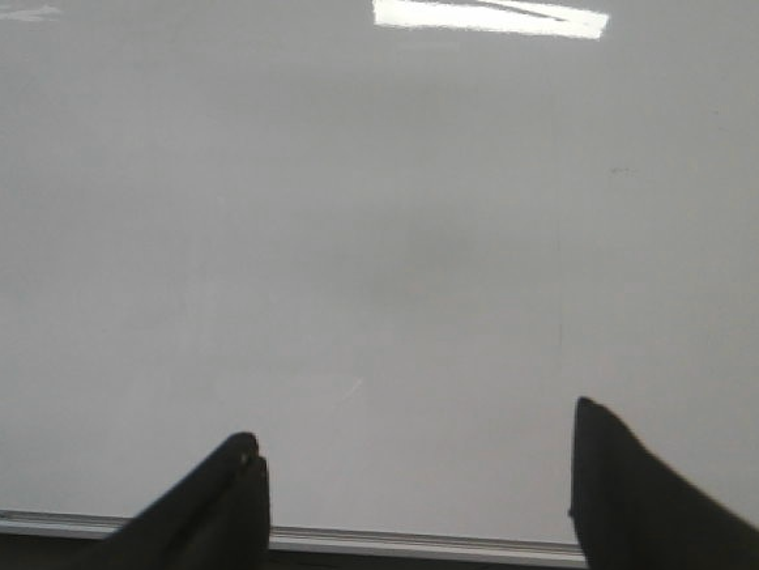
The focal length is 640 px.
For the next grasp on the whiteboard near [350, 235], shift left or shift right?
Left.
20 inches forward along the gripper axis — would that still leave it short of the whiteboard? (yes/no)
No.
